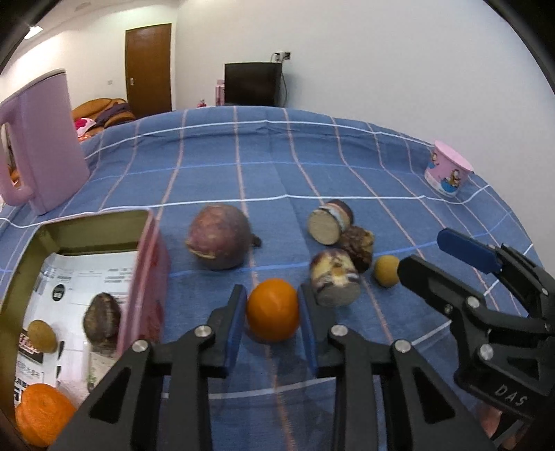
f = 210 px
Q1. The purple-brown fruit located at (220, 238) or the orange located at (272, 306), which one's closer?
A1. The orange is closer.

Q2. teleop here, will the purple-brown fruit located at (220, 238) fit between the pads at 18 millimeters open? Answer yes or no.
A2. no

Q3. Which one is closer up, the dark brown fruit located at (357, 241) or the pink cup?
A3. The dark brown fruit is the nearer one.

